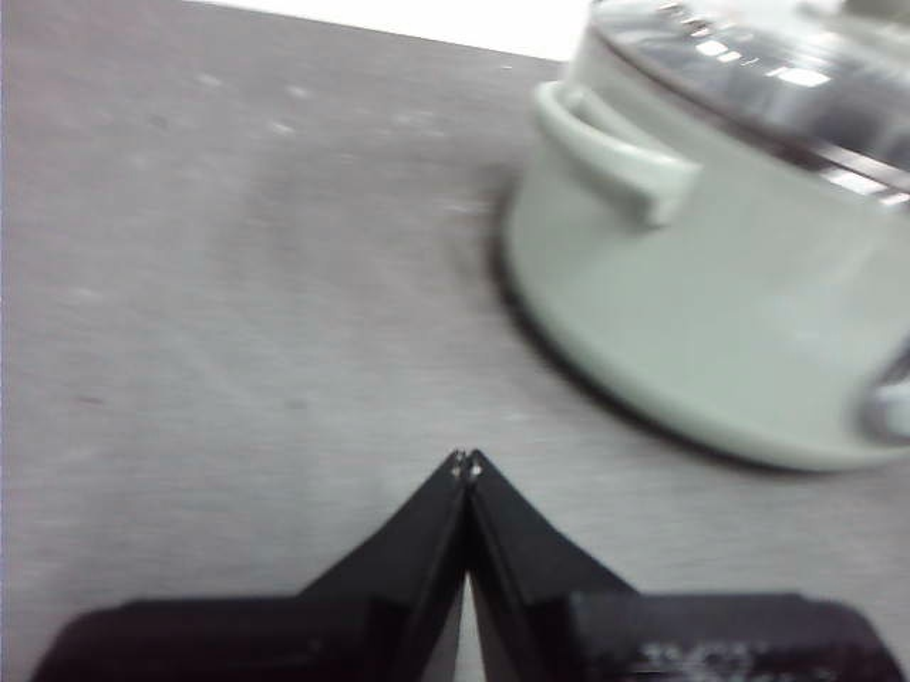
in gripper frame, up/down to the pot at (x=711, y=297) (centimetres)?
0.3 centimetres up
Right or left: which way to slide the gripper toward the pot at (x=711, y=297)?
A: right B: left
A
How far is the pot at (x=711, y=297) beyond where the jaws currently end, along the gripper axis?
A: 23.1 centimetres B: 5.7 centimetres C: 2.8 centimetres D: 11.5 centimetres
D
